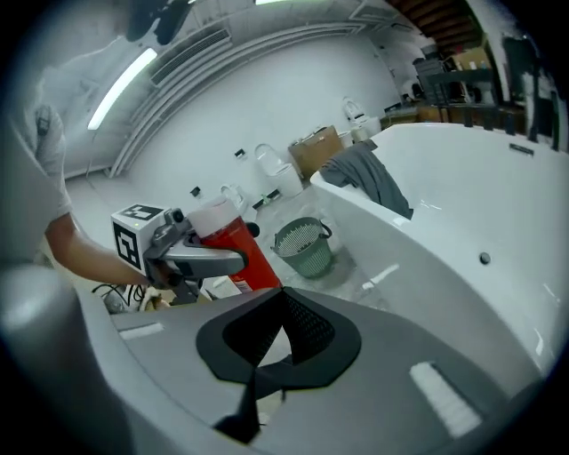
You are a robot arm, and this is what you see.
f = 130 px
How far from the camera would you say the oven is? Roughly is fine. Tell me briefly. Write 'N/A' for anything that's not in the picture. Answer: N/A
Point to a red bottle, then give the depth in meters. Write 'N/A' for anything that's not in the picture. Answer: 252,259, 0.16m
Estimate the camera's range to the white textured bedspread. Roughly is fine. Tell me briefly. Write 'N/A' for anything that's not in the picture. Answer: N/A
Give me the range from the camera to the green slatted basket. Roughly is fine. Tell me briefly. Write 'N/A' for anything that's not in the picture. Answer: That's 1.01m.
